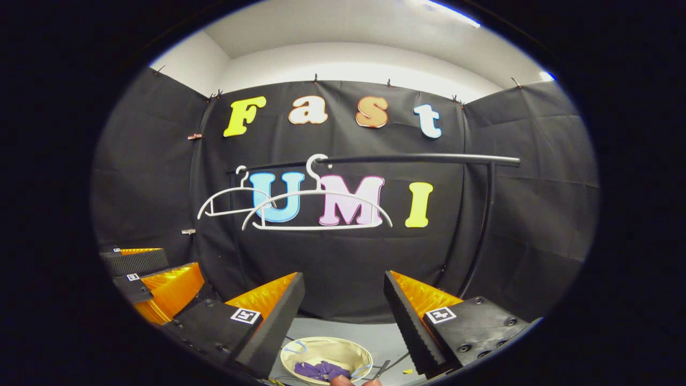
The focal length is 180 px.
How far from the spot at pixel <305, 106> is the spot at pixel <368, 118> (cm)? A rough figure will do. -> 39 cm.
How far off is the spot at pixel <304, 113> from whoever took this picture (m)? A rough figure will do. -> 0.89 m.
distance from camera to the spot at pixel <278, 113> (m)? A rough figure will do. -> 0.87 m.
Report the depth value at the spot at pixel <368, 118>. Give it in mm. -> 921 mm.
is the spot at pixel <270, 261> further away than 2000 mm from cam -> No.
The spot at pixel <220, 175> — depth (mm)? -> 857 mm.
